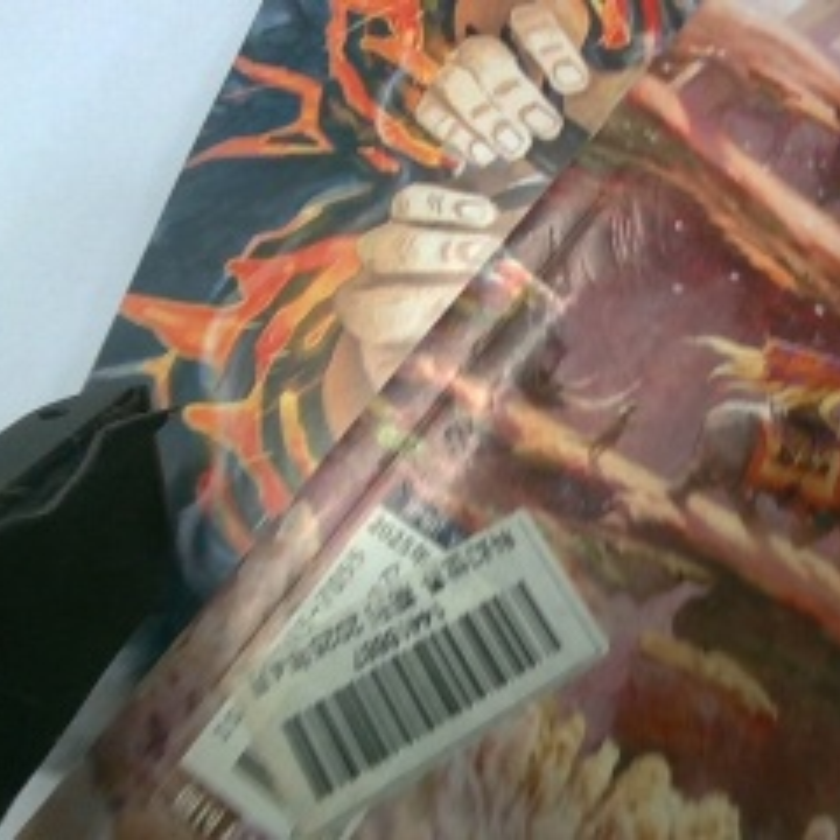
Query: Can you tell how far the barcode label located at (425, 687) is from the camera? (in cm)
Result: I'd estimate 9.1 cm.
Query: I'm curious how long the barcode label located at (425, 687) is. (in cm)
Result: 3.2 cm, roughly.
